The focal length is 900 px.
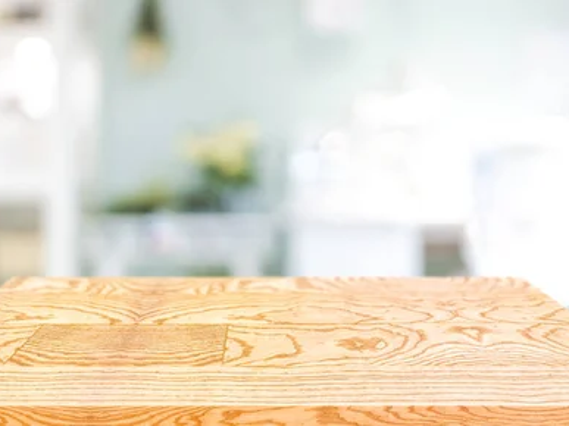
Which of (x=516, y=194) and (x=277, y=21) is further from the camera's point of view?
(x=277, y=21)

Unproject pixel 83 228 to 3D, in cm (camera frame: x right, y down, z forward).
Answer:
(-91, 7, 406)

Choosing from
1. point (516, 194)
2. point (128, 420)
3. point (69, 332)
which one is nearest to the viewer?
point (128, 420)

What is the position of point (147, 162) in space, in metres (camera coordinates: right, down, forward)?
(-0.65, -0.24, 4.28)

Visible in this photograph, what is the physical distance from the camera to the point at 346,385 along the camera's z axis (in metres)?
0.95

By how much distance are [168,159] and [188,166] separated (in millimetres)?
107

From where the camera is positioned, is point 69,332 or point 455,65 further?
point 455,65

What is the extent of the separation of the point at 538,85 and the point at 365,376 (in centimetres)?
350

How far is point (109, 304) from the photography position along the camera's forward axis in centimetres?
134

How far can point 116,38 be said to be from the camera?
13.9 feet

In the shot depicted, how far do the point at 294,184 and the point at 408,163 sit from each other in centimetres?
55

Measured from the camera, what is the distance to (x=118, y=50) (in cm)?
424

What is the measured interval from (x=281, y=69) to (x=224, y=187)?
618 millimetres

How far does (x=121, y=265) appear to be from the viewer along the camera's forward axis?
3.90 metres

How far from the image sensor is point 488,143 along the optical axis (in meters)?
4.09

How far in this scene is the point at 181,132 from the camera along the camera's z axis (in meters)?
4.27

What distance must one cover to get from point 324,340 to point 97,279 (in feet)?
1.91

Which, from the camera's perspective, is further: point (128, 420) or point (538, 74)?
point (538, 74)

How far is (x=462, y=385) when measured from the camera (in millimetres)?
946

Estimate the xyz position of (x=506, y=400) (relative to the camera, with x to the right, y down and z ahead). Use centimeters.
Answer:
(22, 19, 91)

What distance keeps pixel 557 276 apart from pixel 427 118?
1186mm

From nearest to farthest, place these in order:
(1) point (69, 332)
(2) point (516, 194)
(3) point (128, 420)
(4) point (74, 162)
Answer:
(3) point (128, 420) < (1) point (69, 332) < (2) point (516, 194) < (4) point (74, 162)

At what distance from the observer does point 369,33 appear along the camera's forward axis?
4.22 m
